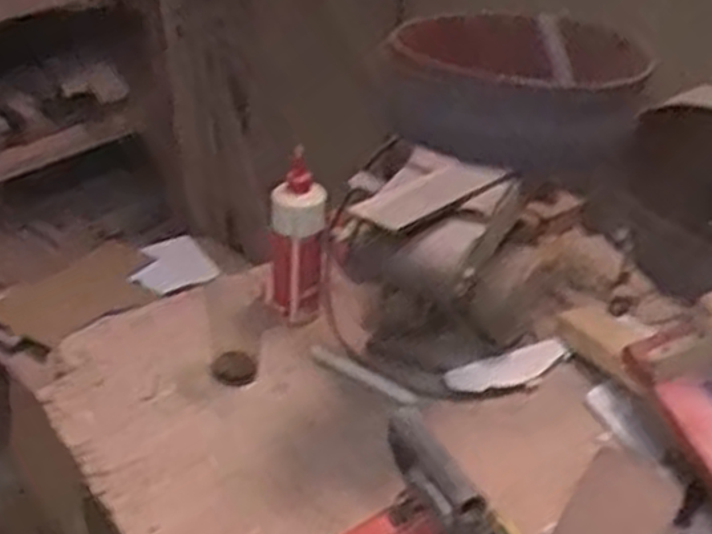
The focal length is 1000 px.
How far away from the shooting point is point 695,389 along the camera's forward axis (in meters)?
1.053

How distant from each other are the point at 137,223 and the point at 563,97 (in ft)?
4.834

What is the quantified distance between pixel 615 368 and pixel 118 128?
135.3 centimetres

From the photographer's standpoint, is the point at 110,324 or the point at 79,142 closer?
the point at 110,324

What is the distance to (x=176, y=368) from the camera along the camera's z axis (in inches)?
48.03

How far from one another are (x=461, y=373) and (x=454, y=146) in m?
0.273

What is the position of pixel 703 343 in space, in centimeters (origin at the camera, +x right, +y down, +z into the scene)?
(37.0, 8.1, 109.2)

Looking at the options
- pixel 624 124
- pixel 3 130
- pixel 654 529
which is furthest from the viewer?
pixel 3 130

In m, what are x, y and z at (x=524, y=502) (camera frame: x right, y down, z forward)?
(0.180, 0.254, 1.098)

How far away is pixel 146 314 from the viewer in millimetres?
1313

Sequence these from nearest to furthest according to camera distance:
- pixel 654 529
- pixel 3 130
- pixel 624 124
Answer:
1. pixel 654 529
2. pixel 624 124
3. pixel 3 130

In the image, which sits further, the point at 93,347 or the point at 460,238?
the point at 93,347

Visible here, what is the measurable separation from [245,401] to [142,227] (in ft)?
4.337

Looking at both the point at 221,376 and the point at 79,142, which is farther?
the point at 79,142

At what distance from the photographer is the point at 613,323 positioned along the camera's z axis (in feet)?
4.353

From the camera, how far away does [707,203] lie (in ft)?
4.196

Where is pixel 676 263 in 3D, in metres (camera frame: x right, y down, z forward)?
(0.414, -0.005, 1.318)

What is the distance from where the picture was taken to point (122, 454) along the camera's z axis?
108.3 centimetres

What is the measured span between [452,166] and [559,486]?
0.369m

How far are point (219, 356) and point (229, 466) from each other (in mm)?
175

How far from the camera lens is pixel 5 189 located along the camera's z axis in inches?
87.18

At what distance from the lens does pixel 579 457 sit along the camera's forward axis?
114.1 cm

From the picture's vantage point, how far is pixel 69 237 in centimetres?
245.8
